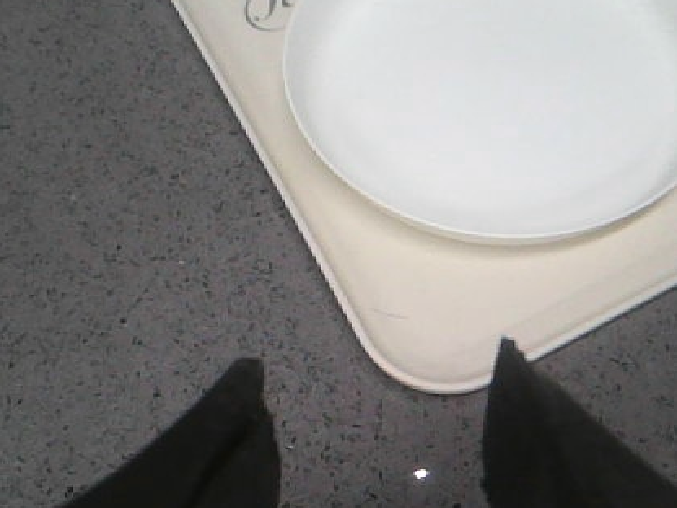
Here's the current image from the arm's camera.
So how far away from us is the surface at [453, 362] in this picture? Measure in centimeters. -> 28.3 cm
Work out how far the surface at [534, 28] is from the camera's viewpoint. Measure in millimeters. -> 357 mm
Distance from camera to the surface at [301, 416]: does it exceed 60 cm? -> No
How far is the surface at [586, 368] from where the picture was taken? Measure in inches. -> 10.9 in
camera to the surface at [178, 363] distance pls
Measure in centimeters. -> 29.3 cm
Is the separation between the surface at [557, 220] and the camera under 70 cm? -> Yes
